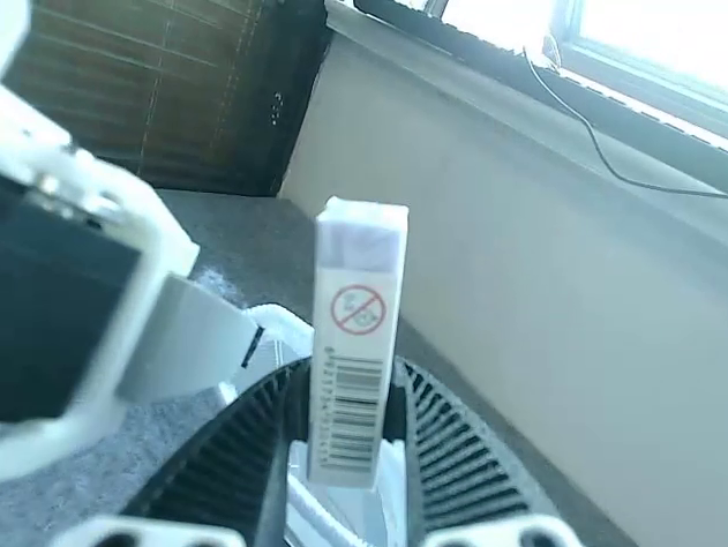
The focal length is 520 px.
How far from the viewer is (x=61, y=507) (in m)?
0.280

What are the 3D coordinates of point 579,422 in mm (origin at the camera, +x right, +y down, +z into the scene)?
(183, 127, 439)

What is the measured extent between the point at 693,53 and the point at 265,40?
0.599m

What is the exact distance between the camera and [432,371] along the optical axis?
19.78 inches

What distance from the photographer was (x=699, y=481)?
378mm

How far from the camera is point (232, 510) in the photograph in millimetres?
81

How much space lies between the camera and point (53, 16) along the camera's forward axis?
51.4 cm

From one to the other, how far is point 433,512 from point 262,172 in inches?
27.20

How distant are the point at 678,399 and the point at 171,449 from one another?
1.185 feet

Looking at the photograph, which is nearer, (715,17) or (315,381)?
(315,381)

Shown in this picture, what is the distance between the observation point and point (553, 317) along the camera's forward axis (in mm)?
451

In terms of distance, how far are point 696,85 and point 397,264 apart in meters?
0.828

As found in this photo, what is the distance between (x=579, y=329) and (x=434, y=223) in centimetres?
17.9

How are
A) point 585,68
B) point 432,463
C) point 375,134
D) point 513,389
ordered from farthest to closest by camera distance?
point 585,68
point 375,134
point 513,389
point 432,463

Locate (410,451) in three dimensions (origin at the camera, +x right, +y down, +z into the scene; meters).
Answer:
(0.008, 0.033, 0.095)

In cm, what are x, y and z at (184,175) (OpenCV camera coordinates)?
(-23.0, -12.5, 67.4)

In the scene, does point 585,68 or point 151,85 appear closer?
point 151,85

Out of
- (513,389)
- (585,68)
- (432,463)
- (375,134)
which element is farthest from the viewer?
(585,68)

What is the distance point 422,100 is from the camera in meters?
0.542

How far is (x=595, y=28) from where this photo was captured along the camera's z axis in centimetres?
83.4

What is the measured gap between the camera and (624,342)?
0.410 meters

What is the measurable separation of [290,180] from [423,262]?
0.826 feet

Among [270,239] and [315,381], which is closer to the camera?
[315,381]
